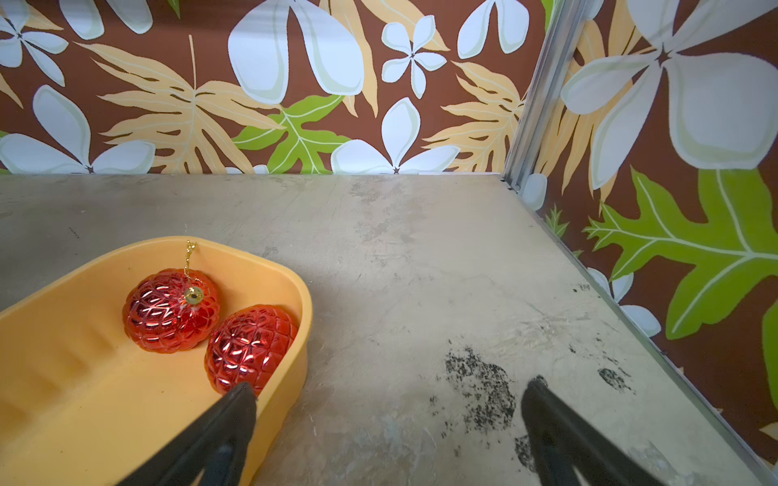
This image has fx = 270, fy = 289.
Coming at the glittery faceted red ball bauble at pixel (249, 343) from the side opposite the gripper: is that from the left or right in the image?

Left.

Would pushing the glittery faceted red ball bauble toward the gripper mean moving it rightward in the camera's view?

Yes.

